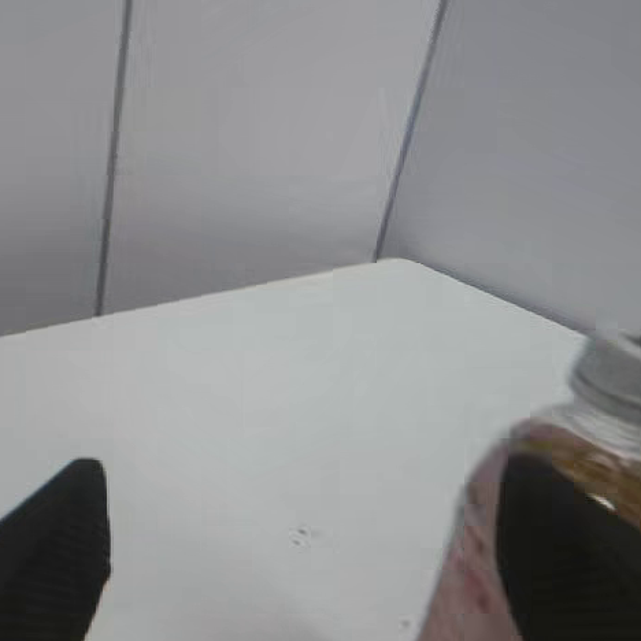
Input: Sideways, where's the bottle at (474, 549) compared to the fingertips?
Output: 4.8 cm right.
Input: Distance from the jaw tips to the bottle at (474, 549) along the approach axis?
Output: Approximately 5.0 cm.
